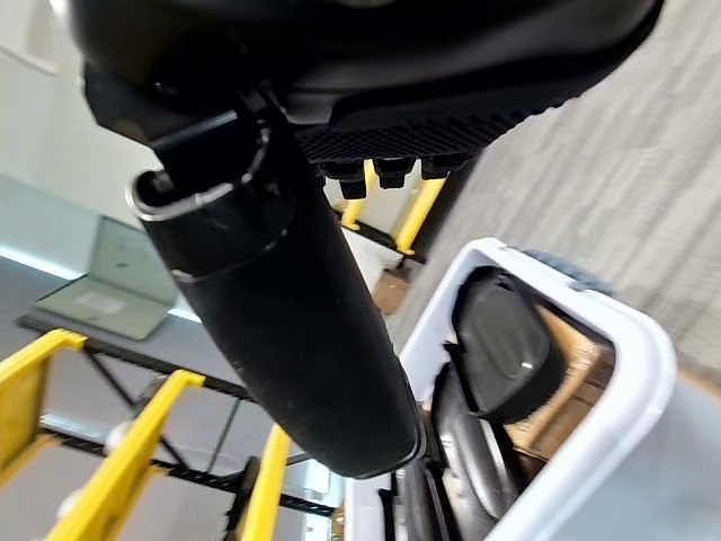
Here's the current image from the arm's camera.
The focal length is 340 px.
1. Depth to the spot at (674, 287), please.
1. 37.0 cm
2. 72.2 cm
2. 72.2 cm
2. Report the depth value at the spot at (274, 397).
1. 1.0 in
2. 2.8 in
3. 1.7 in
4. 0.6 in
2. 2.8 in
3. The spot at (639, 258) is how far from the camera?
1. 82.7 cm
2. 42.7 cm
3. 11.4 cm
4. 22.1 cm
1. 82.7 cm
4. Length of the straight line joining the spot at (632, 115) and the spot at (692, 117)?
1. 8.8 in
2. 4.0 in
1. 8.8 in
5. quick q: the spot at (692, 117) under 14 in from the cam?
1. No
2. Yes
1. No
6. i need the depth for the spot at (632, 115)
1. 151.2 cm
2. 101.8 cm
2. 101.8 cm
